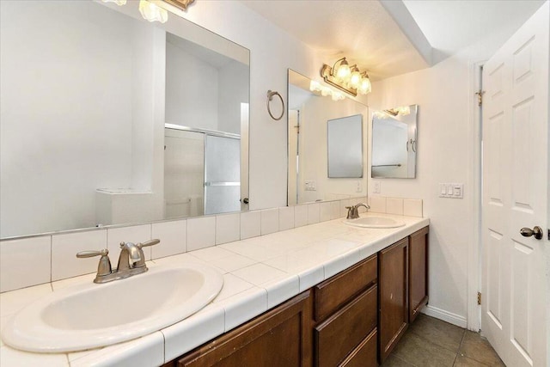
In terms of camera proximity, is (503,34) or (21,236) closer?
(21,236)

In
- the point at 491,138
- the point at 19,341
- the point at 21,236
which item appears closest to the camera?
the point at 19,341

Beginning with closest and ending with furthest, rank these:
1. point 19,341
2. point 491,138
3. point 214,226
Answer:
point 19,341 < point 214,226 < point 491,138

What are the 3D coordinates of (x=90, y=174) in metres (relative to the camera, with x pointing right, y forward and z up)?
(-0.69, 0.93, 0.03)

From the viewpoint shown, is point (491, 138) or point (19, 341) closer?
point (19, 341)

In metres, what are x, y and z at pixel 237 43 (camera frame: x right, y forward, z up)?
(-0.20, 1.37, 0.77)

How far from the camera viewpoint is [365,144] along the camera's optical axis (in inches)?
96.4

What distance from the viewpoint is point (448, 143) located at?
2010mm

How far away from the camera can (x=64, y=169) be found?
0.88m

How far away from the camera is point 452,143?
1987mm

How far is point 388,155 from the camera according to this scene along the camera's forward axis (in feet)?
7.61

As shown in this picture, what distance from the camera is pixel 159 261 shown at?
102cm

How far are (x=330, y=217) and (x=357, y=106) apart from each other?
3.69ft

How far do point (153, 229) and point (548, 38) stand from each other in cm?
197

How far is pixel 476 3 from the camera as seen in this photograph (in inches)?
67.9

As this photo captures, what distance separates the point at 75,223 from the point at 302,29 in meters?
1.60

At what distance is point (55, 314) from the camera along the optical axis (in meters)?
0.65

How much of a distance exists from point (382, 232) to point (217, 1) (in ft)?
5.20

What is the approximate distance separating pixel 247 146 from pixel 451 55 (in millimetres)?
1849

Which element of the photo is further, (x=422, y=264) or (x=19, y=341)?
(x=422, y=264)

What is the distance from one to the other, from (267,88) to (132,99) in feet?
2.52

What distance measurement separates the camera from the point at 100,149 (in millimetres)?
952

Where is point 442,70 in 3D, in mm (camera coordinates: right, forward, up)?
(1369, 2045, 922)
